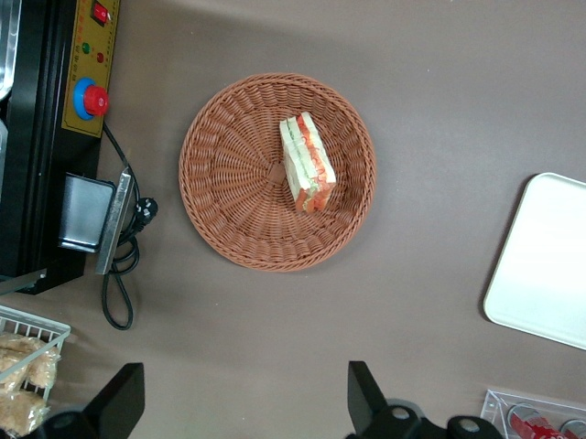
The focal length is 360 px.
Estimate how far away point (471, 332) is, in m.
0.606
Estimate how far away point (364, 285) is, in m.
0.598
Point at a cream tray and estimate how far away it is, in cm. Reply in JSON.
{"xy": [545, 265], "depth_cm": 59.4}
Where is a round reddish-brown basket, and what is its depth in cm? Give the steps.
Location: (229, 174)
Opposite edges: (277, 74), (277, 271)
Size in pixels = 271 - 74 = 197 px
Physical size ≈ 29.1 cm
Distance = focal length * physical size / size in pixels = 360 * 29.1 / 197 = 53.2 cm
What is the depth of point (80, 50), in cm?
46.1
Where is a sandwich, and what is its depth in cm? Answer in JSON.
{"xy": [307, 164], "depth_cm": 47.1}
